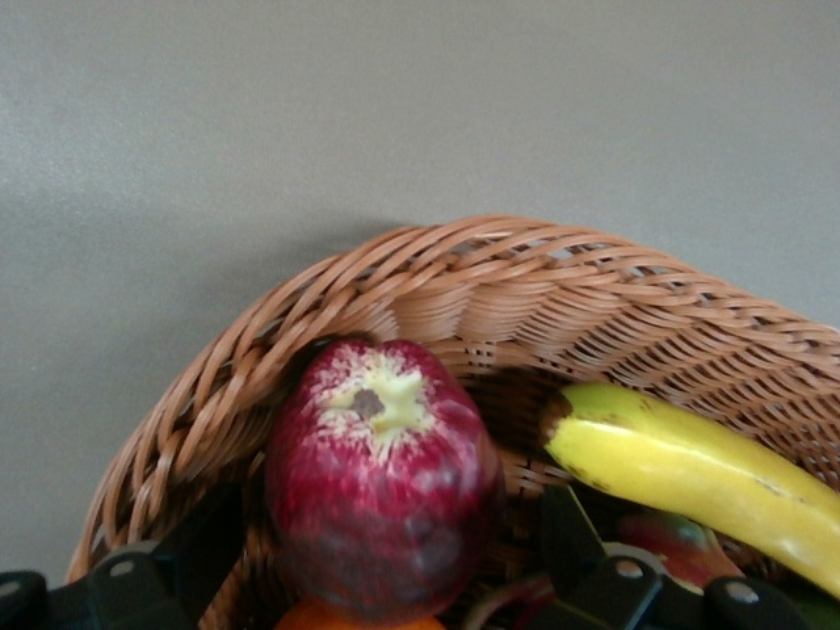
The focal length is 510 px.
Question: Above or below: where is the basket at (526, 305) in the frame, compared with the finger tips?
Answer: Above

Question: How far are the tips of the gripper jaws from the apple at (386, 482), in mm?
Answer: 57 millimetres

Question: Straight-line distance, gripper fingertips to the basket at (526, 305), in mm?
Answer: 79 millimetres

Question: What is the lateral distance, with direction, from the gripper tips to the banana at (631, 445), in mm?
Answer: Right 72 millimetres

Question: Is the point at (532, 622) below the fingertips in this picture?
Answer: Yes

